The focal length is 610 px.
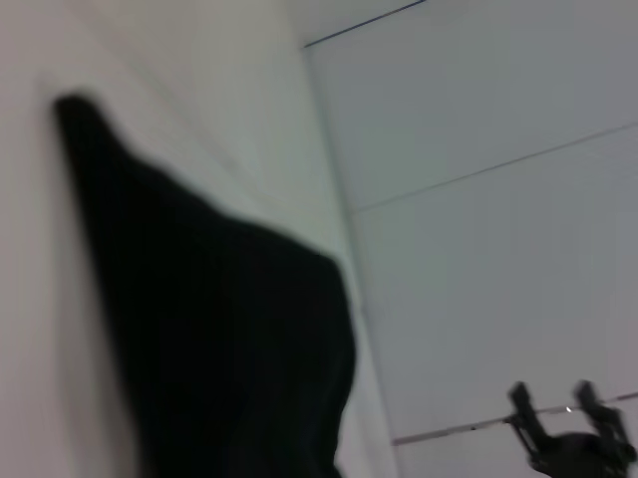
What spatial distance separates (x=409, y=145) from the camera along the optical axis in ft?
3.493

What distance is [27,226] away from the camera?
0.255 metres

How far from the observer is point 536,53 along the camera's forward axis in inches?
41.17

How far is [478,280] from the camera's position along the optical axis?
934mm

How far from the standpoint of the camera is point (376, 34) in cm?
117.7

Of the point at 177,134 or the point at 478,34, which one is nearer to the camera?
the point at 177,134

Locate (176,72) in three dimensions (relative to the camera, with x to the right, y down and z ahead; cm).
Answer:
(-10.7, -13.6, 48.4)

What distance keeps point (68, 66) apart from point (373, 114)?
83.7cm

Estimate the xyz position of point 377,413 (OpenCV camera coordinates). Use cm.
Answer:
(9.0, 23.7, 84.4)

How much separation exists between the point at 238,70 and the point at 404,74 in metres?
0.529

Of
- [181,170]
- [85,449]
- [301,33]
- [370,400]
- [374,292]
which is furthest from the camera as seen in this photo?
[301,33]

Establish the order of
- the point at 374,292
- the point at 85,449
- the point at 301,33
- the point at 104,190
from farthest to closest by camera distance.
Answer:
1. the point at 301,33
2. the point at 374,292
3. the point at 104,190
4. the point at 85,449

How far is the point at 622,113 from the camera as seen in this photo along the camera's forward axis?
0.957 meters

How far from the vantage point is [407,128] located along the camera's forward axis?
3.541 ft

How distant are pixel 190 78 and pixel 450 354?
0.585 meters

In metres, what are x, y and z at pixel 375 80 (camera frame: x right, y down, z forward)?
(0.118, -0.306, 1.141)

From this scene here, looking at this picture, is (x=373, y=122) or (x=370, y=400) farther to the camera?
(x=373, y=122)

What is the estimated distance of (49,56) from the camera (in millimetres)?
314

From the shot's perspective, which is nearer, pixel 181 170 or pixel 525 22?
pixel 181 170

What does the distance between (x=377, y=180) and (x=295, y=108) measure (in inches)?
8.51

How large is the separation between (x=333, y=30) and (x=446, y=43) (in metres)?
0.224

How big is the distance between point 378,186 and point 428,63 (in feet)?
0.842

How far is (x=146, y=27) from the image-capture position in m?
0.454
